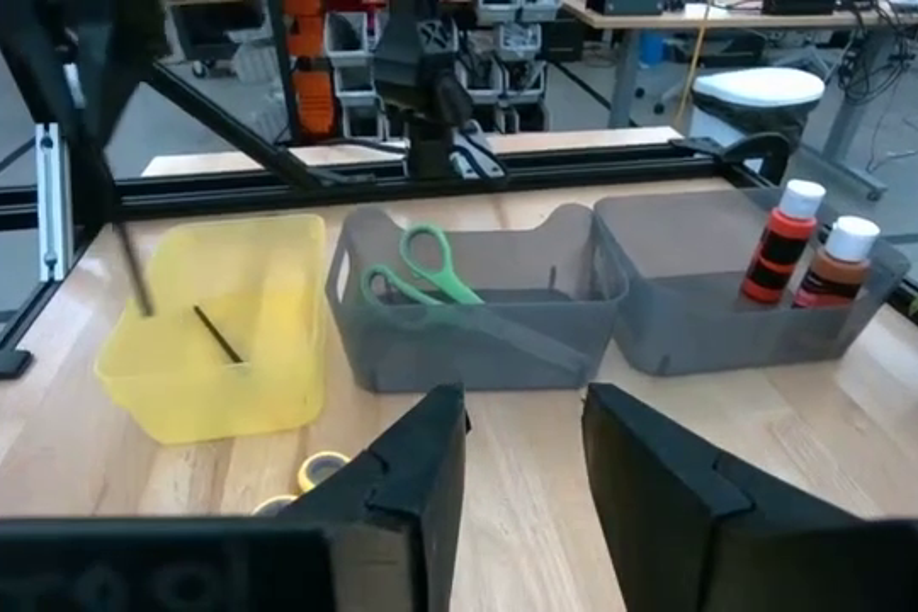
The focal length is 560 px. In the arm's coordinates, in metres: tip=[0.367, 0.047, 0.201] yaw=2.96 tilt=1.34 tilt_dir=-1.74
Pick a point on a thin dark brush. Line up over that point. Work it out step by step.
Thin dark brush: pixel (226, 345)
Spot straight below the gripper: below the image
Error right in the image ≈ -0.206 m
Error up in the image ≈ 0.256 m
Image right, in the arm's axes = (cos(yaw), sin(yaw)) = (cos(2.96), sin(2.96)) = (-0.984, 0.181)
Image up, in the arm's axes = (-sin(yaw), cos(yaw)) = (-0.181, -0.984)
Move = error right * image right + error up * image up = -0.206 * (-0.984, 0.181) + 0.256 * (-0.181, -0.984) = (0.156, -0.289) m
Goal = tip + move = (0.367, 0.047) + (0.156, -0.289) = (0.523, -0.242) m
Distance to move = sqrt(0.156^2 + (-0.289)^2) = 0.328 m
Already lined up (within 0.02 m)? 0.328 >= 0.02, so no
